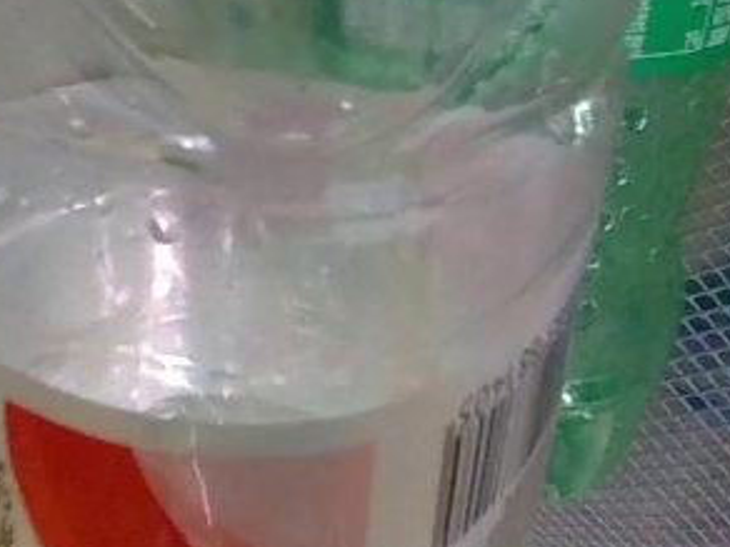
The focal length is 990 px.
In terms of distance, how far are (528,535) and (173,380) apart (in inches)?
1.81

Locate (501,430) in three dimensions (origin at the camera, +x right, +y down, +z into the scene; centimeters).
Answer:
(1.0, 1.2, 7.4)

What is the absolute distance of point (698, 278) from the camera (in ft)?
0.569

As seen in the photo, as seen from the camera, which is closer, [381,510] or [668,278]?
[381,510]

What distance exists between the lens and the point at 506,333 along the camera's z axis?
0.230 feet

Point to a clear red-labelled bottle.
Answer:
(211, 435)

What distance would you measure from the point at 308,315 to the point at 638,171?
6.4 cm

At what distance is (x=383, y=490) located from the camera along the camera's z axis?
0.213 feet

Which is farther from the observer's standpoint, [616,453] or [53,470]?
[616,453]

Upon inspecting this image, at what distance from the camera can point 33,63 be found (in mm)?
104

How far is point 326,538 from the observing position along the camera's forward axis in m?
0.064

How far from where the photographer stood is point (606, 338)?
0.442 ft

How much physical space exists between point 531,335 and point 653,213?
0.190 ft

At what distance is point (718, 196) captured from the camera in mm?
174

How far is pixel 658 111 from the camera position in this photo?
0.374 ft

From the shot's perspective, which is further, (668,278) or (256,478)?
(668,278)

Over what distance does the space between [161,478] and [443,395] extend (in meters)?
0.019

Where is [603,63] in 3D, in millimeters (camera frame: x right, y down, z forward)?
(25, -22, 108)
